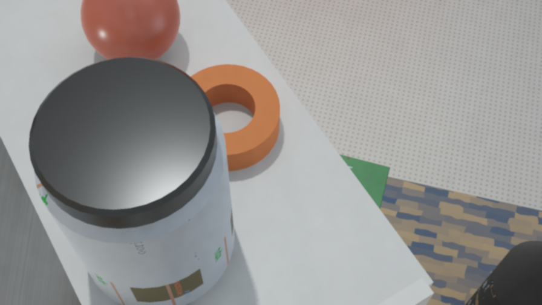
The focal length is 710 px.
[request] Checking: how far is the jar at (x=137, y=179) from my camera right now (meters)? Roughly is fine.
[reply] 0.26 meters.
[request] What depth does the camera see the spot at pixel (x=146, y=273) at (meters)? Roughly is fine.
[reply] 0.30 meters.
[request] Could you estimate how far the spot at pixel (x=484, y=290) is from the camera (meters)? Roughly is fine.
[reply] 0.79 meters.
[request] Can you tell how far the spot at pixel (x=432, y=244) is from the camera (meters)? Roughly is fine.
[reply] 0.94 meters.
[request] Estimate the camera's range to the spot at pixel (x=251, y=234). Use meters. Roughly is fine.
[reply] 0.38 meters.
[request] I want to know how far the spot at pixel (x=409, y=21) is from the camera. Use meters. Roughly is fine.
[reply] 2.13 meters.
